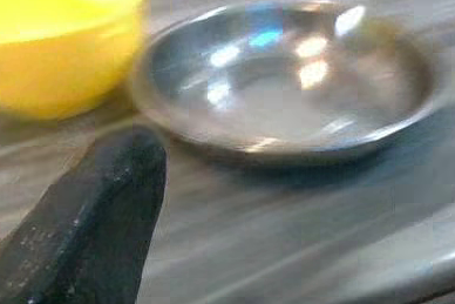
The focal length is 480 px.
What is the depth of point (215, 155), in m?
0.21
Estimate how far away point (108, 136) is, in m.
0.09
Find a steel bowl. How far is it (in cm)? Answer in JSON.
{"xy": [283, 82], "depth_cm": 27.8}
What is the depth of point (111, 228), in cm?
7.2
